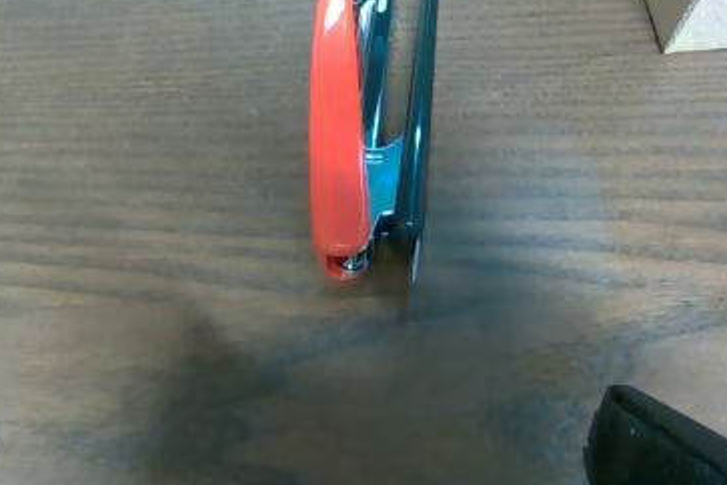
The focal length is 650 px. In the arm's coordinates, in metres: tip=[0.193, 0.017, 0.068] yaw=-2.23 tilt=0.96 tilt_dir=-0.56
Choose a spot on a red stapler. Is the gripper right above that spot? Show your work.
Red stapler: at (335, 127)
Where the gripper would land: (318, 471)
Gap right in the picture ≈ 0.009 m
Gap up in the picture ≈ 0.085 m
Picture right, in the arm's axes = (cos(yaw), sin(yaw)) = (cos(-2.23), sin(-2.23)) = (-0.612, -0.790)
Picture up, in the arm's axes = (-sin(yaw), cos(yaw)) = (0.790, -0.612)
Move = gap right * picture right + gap up * picture up = 0.009 * (-0.612, -0.790) + 0.085 * (0.790, -0.612) = (0.062, -0.059) m
Target = tip + move = (0.193, 0.017) + (0.062, -0.059) = (0.255, -0.042) m
Distance to move = sqrt(0.062^2 + (-0.059)^2) = 0.086 m
Lined up (within 0.02 m)? 0.086 >= 0.02, so no
